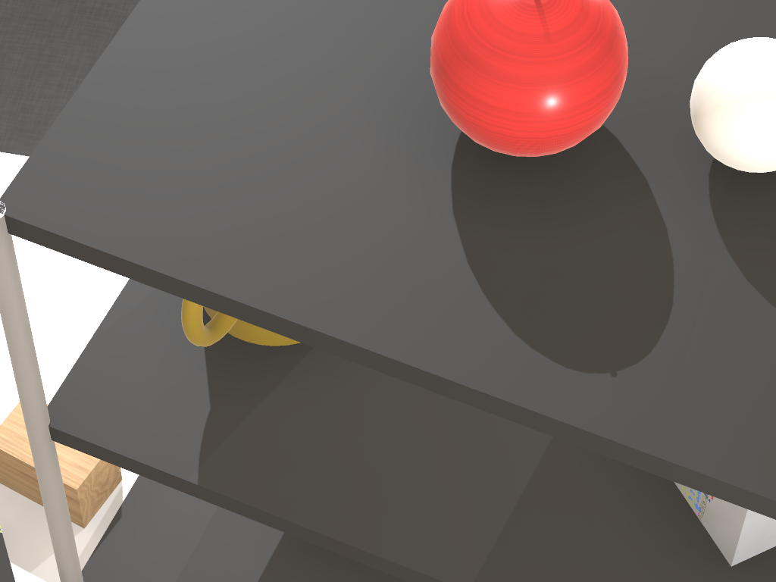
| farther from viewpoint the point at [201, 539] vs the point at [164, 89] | The point at [201, 539]. |
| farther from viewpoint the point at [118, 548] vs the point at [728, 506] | The point at [118, 548]. |
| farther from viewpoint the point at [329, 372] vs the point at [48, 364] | The point at [48, 364]. |
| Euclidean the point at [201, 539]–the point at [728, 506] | 34 centimetres. |
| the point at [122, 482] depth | 122 centimetres. |
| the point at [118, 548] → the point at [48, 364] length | 14 centimetres. |
